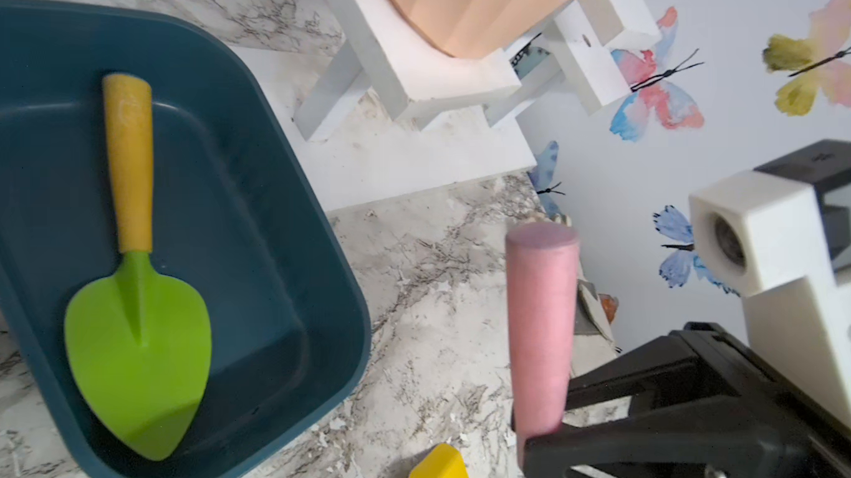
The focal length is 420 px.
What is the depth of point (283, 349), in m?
0.295
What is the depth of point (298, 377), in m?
0.292
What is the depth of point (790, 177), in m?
0.116
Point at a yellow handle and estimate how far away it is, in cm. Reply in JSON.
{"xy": [125, 91], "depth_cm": 25.0}
